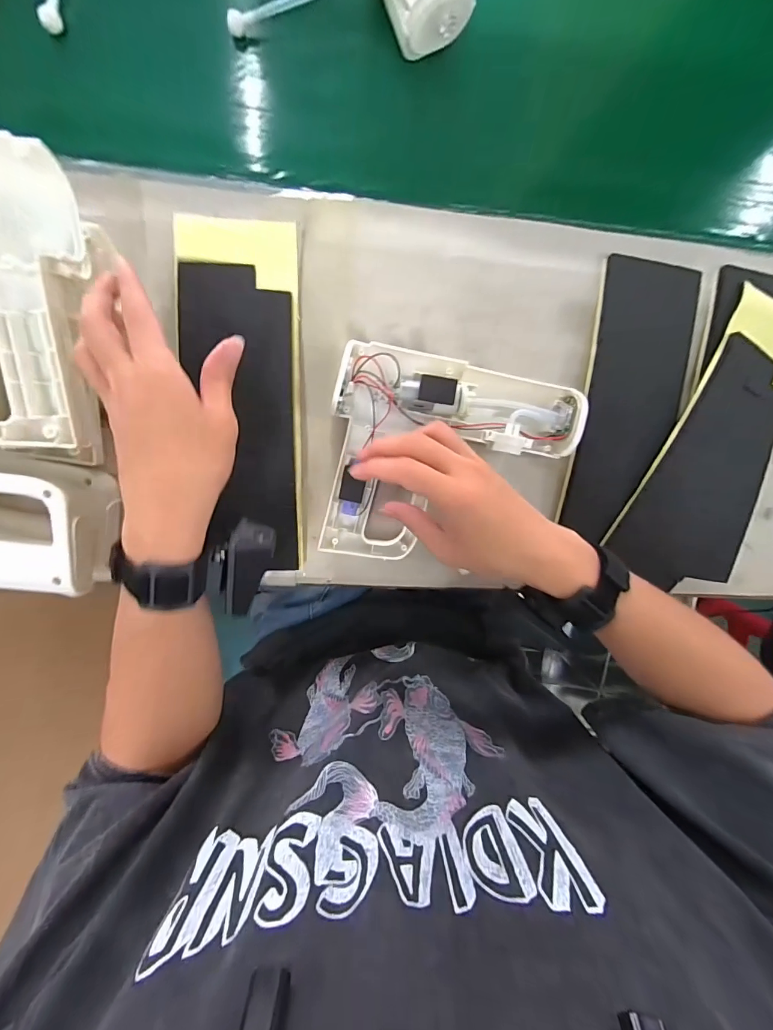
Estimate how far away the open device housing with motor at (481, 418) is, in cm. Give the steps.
Endpoints: (332, 409), (588, 409)
Actual span ≈ 23.1 cm
Span in pixels = 588 - 332 = 256 px
Focal length ≈ 410 px
Distance = focal length · actual span / span in pixels = 410 · 23.1 / 256 = 37.0 cm
